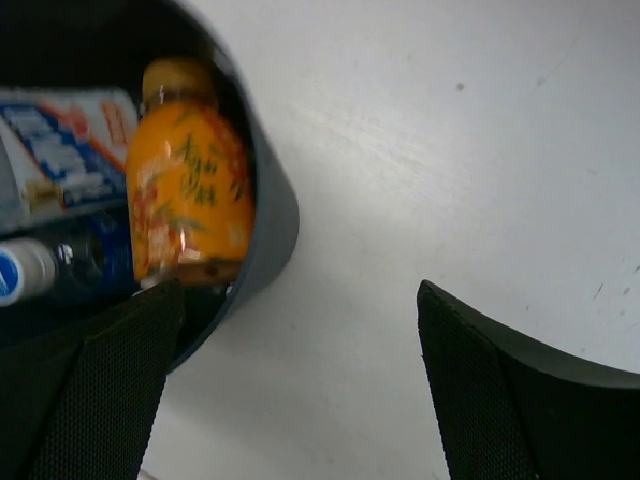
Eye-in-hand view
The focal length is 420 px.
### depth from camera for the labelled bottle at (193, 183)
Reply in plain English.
The camera sees the labelled bottle at (193, 183) at a depth of 195 mm.

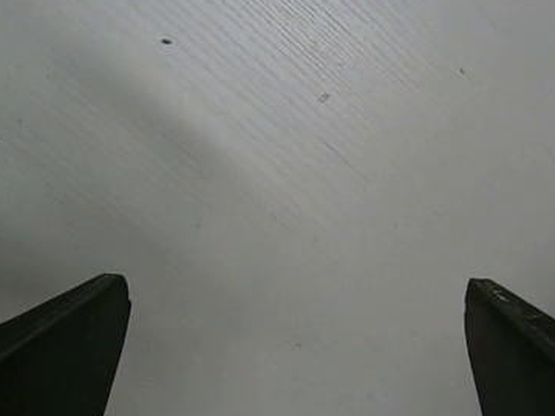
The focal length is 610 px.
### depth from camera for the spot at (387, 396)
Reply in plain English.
The camera sees the spot at (387, 396) at a depth of 325 mm.

